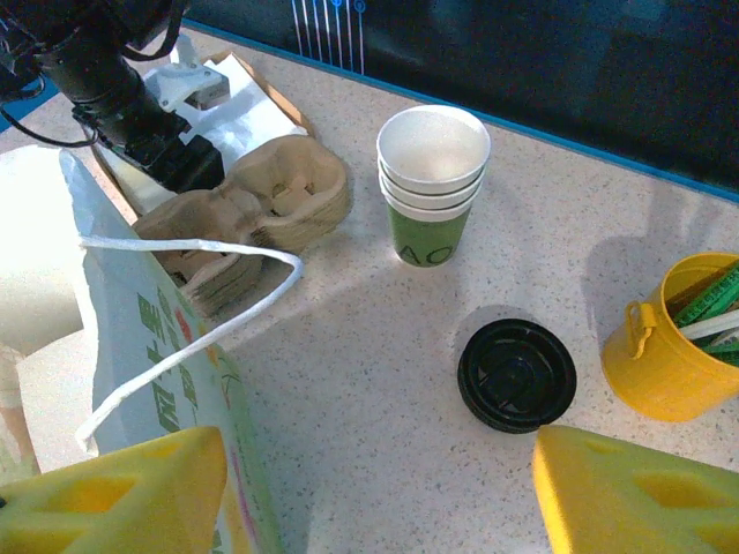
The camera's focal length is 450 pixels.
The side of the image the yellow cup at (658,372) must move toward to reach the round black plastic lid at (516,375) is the left.
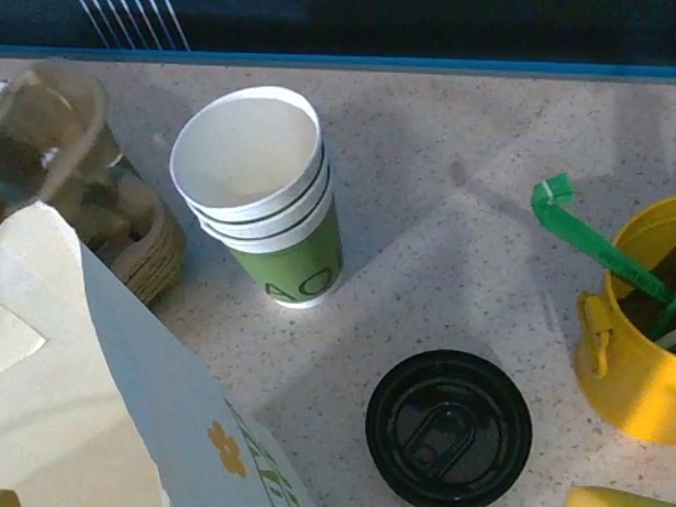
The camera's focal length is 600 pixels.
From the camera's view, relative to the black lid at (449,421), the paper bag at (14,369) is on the left.
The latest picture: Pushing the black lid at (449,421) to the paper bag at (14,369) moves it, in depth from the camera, closer
